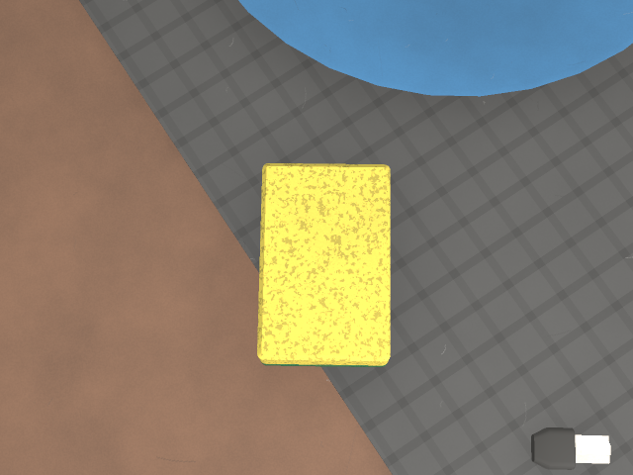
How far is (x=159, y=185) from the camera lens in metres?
0.496

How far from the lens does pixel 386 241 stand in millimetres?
460

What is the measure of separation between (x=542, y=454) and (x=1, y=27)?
1.057ft

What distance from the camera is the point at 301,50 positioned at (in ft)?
1.596

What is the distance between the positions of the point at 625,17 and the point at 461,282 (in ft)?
0.475

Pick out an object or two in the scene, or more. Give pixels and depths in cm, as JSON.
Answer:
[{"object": "plug", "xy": [568, 448], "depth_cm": 45.3}]

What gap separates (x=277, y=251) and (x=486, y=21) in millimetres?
151

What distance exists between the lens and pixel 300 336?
0.451 m

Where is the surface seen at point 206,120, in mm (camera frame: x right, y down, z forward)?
(-52, -55, 501)

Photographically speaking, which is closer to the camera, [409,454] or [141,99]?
[409,454]

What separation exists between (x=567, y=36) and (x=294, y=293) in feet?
0.577

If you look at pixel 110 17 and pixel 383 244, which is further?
pixel 110 17

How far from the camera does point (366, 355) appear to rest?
44.9 centimetres

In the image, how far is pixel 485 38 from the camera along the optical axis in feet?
1.628

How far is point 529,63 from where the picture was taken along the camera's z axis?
0.487 meters

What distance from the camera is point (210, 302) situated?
0.483 metres

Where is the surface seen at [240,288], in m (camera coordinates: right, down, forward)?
(-0.035, 0.023, 0.485)
